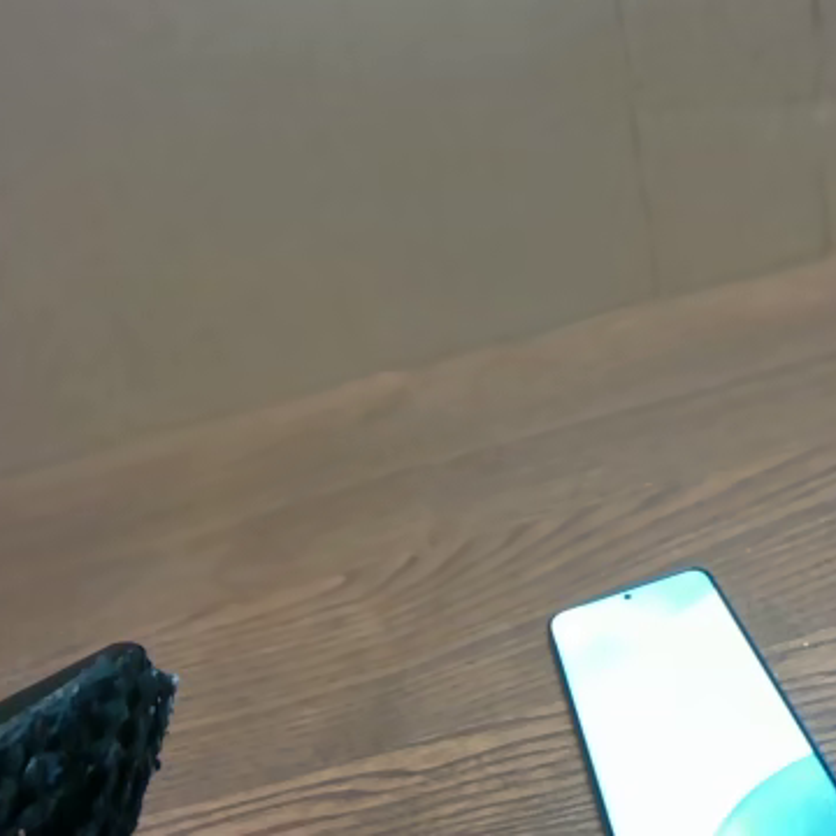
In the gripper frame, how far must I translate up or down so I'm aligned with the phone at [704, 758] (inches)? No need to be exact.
Down: 6 in.
